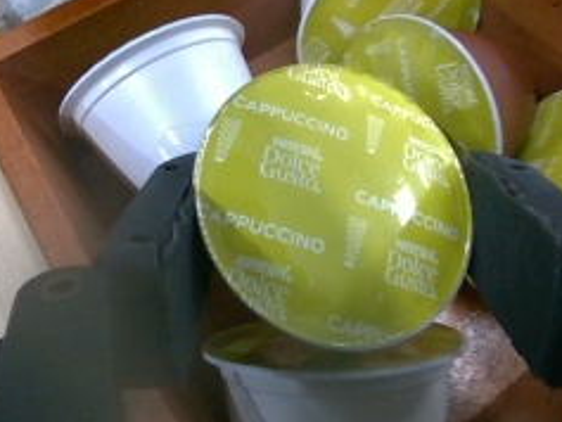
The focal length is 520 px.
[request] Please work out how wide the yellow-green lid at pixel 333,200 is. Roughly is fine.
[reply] The width across the yellow-green lid at pixel 333,200 works out to 4 centimeters.
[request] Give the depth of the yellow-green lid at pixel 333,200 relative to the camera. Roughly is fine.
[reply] From the lens, the yellow-green lid at pixel 333,200 is about 8 centimeters away.
